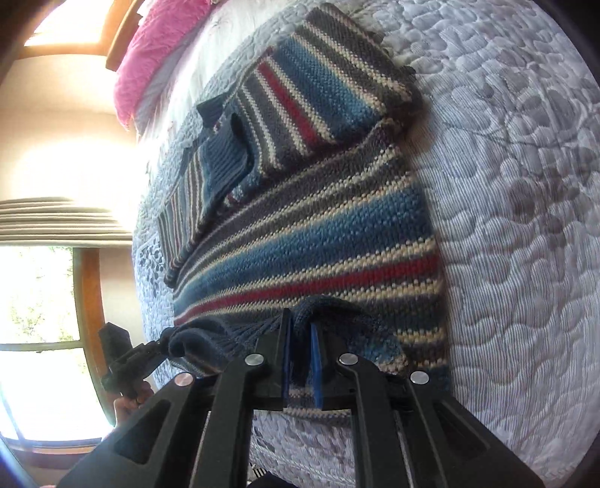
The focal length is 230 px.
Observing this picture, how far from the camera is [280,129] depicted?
0.19 m

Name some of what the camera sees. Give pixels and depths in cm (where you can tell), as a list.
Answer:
- sweater [319,225]: 17.2 cm
- bright window [38,338]

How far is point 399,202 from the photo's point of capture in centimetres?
12.9

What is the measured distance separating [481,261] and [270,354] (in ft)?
0.41

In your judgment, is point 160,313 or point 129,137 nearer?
point 160,313

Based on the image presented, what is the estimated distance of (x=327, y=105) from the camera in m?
0.16

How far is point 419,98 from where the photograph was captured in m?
0.12

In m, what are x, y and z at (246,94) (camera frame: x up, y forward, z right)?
(0.194, 0.221, -0.064)

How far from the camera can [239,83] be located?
0.788 feet

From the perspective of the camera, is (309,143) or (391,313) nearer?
(391,313)

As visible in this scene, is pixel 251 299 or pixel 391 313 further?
pixel 251 299

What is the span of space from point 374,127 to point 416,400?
15.5 centimetres

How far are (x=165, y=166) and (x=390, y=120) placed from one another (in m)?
0.55

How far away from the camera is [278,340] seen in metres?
0.09

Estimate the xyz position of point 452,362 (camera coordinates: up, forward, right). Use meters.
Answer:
(-0.067, 0.111, 0.096)

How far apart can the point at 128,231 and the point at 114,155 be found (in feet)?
2.08

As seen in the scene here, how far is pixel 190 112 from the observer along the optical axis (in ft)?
1.24

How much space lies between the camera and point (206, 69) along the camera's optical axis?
342mm
